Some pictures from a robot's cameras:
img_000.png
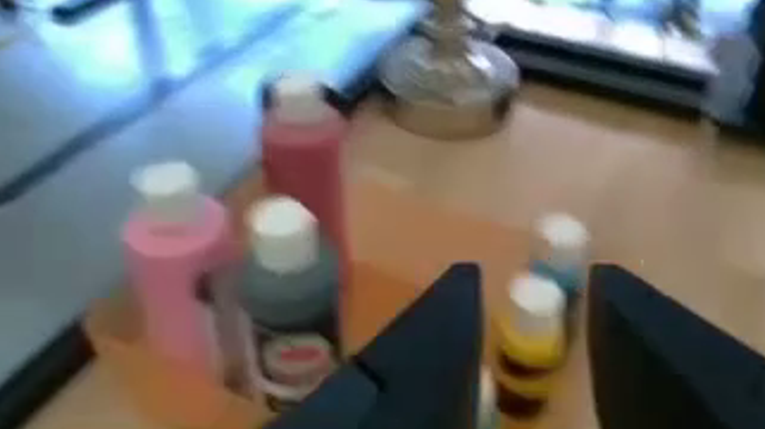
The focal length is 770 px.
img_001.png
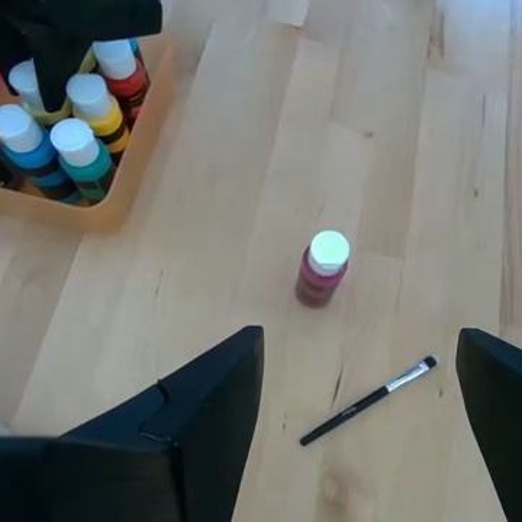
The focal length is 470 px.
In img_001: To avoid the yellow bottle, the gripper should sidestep right.
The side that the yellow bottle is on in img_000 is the right.
